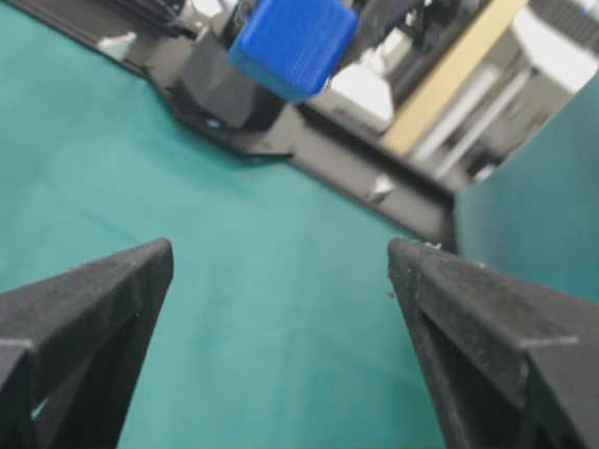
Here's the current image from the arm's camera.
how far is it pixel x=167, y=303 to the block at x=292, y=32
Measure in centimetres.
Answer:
Approximately 31.0 cm.
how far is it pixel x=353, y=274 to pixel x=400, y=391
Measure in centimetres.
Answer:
Approximately 13.4 cm.
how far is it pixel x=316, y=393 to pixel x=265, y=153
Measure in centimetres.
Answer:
Approximately 27.6 cm.
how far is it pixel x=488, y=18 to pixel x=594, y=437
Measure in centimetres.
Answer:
Approximately 200.3 cm.
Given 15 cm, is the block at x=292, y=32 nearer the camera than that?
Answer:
Nope.
